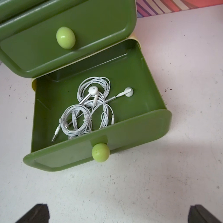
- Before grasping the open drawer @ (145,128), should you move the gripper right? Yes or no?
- yes
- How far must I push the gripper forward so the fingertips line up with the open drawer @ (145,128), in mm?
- 101 millimeters more.
